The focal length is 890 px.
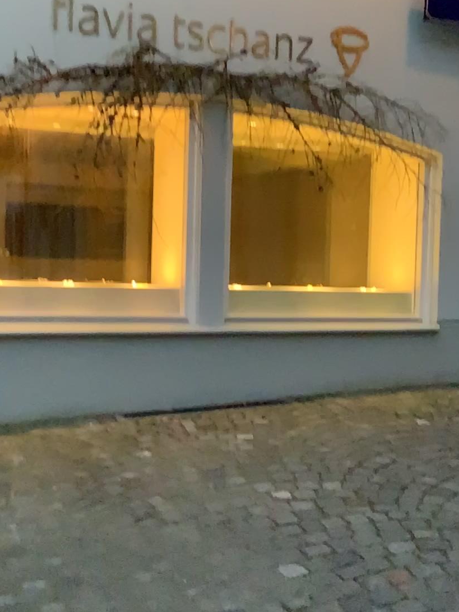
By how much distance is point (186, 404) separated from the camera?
5.00 m

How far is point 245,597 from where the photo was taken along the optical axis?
2792mm

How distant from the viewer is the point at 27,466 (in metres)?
3.97

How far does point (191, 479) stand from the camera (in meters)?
3.87

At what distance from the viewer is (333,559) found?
307cm

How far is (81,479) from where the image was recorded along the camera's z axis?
383 cm

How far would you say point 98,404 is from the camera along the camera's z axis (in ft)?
16.0

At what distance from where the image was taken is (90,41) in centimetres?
484
